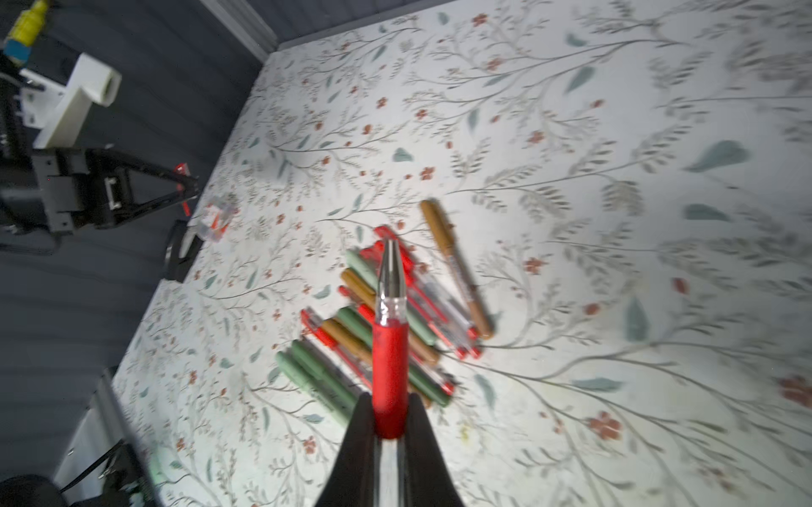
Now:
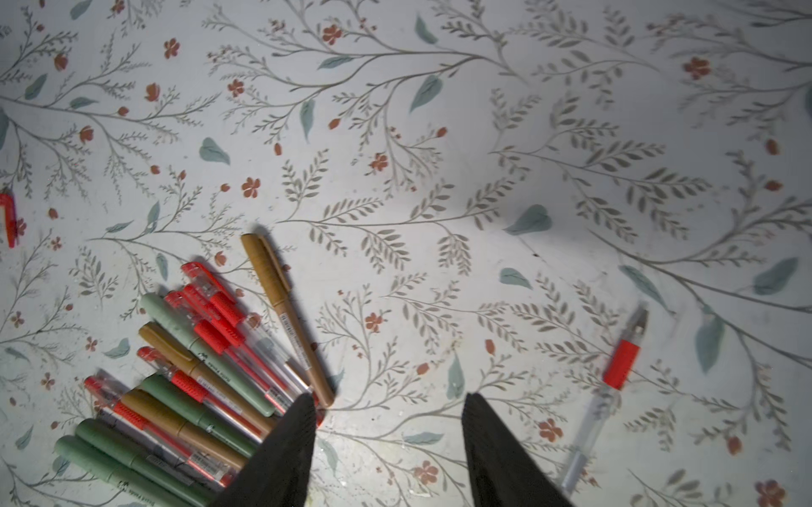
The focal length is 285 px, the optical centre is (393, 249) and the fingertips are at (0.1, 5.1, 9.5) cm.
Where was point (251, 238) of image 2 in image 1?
[427, 203]
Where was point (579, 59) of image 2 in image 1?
[755, 10]
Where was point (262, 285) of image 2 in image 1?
[433, 240]
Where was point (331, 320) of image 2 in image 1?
[490, 265]
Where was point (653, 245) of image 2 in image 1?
out of view
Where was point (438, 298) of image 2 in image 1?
[605, 239]
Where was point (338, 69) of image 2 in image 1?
[499, 83]
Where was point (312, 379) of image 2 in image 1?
[472, 315]
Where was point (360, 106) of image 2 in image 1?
[518, 102]
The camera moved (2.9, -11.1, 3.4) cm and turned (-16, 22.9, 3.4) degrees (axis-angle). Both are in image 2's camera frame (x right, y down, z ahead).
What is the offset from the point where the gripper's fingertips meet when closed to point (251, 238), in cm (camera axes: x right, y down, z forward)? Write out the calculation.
Match in image 1: (427, 203)
Lens distortion: small
With the camera's turn undone = (427, 203) rotated by (16, -22.9, -3.4) degrees = (302, 112)
Disparity in y = 112 - 238 = -126 px
Pixels from centre = 112 - 249 = -137 px
Depth = (focal length · move down - pixels from centre · move ahead) / disparity = (285 · (-11.1) - (-137) · 3.4) / (-126) = (-3163.5 - (-465.8)) / (-126) = -2697.7 / (-126) = 21.4 cm
Right of the camera = (x - centre x) · depth / focal length = (251 - 393) · 21.4 / 285 = -10.7 cm
Down from the camera = (y - centre y) · depth / focal length = (238 - 249) · 21.4 / 285 = -0.8 cm
From the fingertips = (right, down, depth) - fingertips = (-10.7, -0.8, 21.4) - (0.1, 5.1, 9.5) = (-10.8, -5.9, 11.9) cm
Between the fingers? no
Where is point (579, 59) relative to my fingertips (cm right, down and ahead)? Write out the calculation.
Match in image 1: (755, 10)
Lens distortion: small, but non-square pixels can throw off triangulation
Depth by eye ≈ 20.1 cm
Right of the camera ≈ 13.2 cm
Down from the camera ≈ -12.5 cm
From the fingertips = (right, down, depth) - fingertips = (13.2, -12.5, 20.1) - (0.1, 5.1, 9.5) = (13.1, -17.6, 10.6) cm
Between the fingers? no
